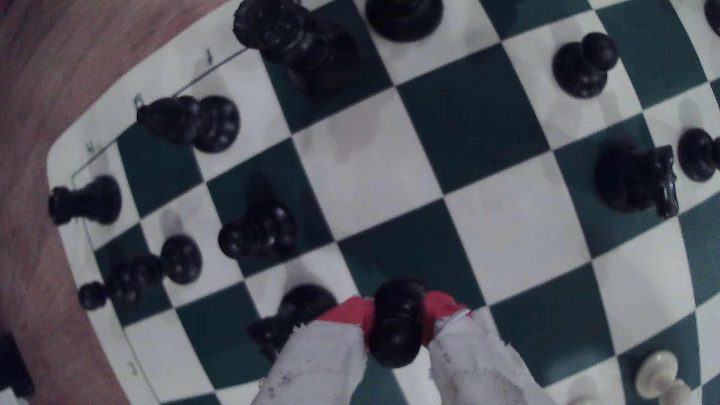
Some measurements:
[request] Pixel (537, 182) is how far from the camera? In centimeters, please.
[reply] That's 13.6 cm.
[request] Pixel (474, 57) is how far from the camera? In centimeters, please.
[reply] That's 13.6 cm.
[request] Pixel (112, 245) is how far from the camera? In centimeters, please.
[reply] That's 16.9 cm.
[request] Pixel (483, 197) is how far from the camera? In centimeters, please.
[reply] That's 13.9 cm.
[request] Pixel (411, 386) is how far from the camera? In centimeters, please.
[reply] That's 14.8 cm.
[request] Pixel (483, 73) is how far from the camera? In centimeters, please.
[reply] That's 13.6 cm.
